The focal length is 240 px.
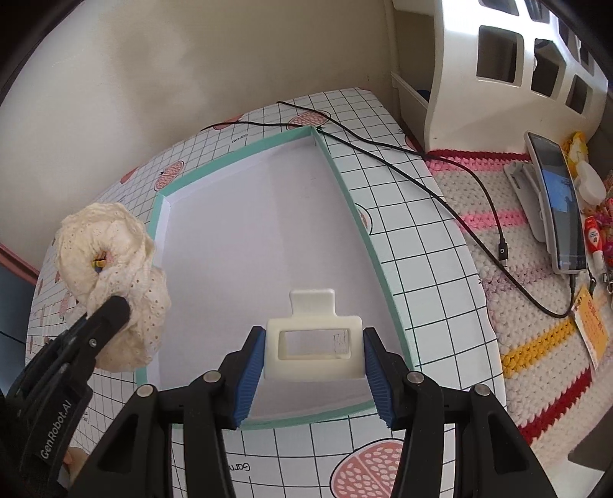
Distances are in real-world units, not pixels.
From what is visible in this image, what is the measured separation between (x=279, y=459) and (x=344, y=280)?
15.6cm

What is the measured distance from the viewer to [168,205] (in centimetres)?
28.2

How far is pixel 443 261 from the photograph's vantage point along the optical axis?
17.8cm

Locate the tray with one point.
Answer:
[347,199]

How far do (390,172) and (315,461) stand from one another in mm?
280

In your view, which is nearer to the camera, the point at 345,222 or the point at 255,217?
the point at 345,222

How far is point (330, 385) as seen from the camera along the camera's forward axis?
15.6 cm

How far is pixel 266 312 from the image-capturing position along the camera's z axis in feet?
0.626

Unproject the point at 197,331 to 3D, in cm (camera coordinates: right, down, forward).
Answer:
(-10.5, 5.7, 19.7)

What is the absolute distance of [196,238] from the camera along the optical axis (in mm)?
247

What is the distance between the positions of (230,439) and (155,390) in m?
0.131

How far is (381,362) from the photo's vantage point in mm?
88

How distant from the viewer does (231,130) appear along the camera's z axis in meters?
0.351

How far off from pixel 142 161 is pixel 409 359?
72.4cm

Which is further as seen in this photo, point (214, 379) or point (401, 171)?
point (401, 171)

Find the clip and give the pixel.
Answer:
[314, 345]

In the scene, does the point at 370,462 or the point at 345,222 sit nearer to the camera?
the point at 370,462

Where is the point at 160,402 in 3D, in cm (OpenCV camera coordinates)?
(-5.5, 4.8, 6.3)

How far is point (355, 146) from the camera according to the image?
0.851 feet
